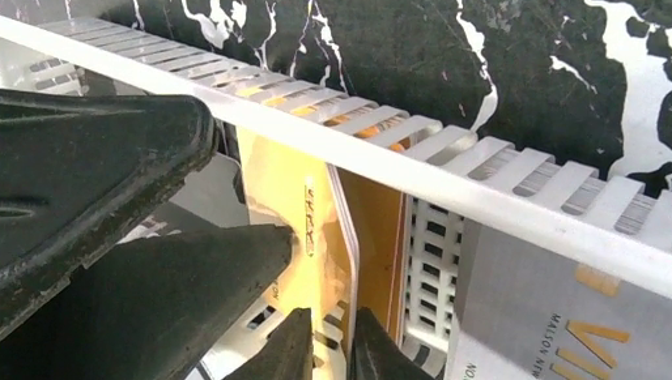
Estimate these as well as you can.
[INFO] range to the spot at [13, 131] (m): 0.11
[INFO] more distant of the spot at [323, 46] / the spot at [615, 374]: spot at [323, 46]
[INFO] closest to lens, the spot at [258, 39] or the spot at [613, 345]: spot at [613, 345]
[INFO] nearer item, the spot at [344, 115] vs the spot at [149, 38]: spot at [344, 115]
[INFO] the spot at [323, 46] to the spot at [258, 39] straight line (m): 0.03
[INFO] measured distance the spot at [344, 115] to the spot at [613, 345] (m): 0.08
